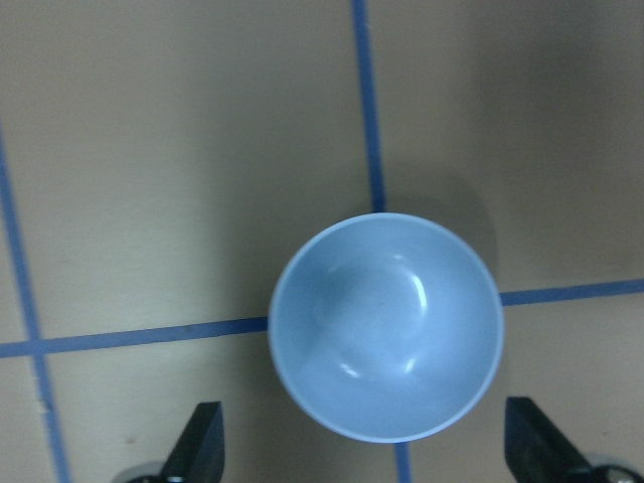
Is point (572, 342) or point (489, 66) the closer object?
point (489, 66)

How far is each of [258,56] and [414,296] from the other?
0.193m

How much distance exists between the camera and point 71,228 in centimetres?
31.3

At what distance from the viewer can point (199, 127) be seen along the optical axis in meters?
0.310

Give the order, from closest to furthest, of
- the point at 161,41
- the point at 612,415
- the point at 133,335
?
the point at 161,41, the point at 133,335, the point at 612,415

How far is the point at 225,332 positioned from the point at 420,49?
234mm

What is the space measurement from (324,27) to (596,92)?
193mm

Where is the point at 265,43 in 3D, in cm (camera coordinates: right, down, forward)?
(-3.9, -13.1, 30.5)

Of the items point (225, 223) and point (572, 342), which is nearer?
point (225, 223)

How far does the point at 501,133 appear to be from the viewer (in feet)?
1.058

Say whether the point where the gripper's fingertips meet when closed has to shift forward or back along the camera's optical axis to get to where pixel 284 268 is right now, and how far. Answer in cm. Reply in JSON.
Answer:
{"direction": "forward", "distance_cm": 16.4}

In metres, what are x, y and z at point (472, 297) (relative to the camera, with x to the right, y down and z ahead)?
(0.095, 0.035, 0.300)

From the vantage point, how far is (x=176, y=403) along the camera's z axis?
330mm

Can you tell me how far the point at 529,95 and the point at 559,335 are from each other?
17.4cm

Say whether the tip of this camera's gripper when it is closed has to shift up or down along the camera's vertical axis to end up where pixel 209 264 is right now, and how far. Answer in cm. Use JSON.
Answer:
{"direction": "up", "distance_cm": 4.3}

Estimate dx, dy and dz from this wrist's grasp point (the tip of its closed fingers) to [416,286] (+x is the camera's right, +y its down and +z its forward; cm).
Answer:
(5.1, -2.8, 16.5)

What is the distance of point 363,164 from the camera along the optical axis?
319 millimetres

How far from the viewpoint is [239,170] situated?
315 mm

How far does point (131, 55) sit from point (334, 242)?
17.8 centimetres

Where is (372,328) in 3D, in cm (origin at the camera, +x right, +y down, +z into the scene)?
(3.4, 6.0, 33.0)

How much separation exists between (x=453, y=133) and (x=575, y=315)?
0.527 feet

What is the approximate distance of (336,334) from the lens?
0.326m

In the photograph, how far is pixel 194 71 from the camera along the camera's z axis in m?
0.305

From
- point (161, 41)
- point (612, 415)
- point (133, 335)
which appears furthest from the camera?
point (612, 415)

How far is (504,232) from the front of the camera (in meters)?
0.331

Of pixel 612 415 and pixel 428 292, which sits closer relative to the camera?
pixel 428 292

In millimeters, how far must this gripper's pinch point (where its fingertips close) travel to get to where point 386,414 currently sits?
147
